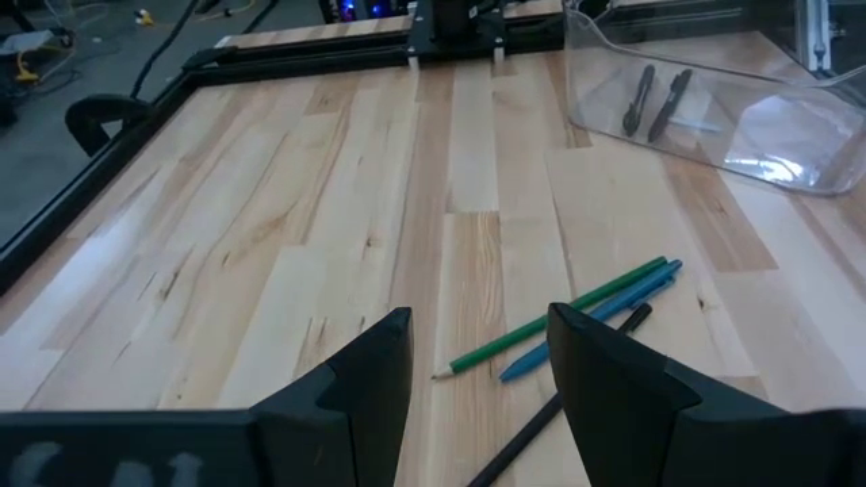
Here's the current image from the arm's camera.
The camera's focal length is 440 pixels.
On the screen, to get to the black pen seen at [521, 440], which vertical direction does the green pencil seen at [609, 288] need to take?
=> down
Which 3D move takes the green pencil seen at [609, 288] to the teal-blue pen seen at [650, 284], stated as camera left/right, up/down and forward/back distances?
=> 2.5 centimeters to the right, then 0.3 centimeters up, then 0.4 centimeters back
Will the fingertips stop short of the black pen seen at [521, 440] if the gripper is pushed forward 20 centimeters?
=> nope
Which way — right or left — should the gripper move to line up with the black pen seen at [521, 440]?
=> right
